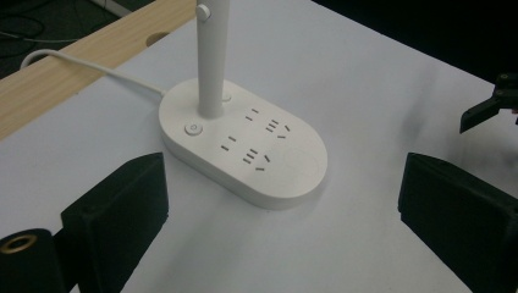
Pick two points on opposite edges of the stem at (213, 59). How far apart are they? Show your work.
True size ≈ 2.1 cm
Endpoints: (198, 59), (225, 59)
Apparent size = 225 − 198 = 27 px
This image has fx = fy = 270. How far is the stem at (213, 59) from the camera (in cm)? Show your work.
Distance from the camera = focal length × true size / apparent size = 270 × 2.1 / 27 = 21.0 cm
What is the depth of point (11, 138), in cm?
25.1
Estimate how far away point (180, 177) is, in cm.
25.7
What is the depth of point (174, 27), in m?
0.413
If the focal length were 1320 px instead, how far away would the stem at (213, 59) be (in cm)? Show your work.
Distance from the camera = focal length × true size / apparent size = 1320 × 2.1 / 27 = 102.7 cm
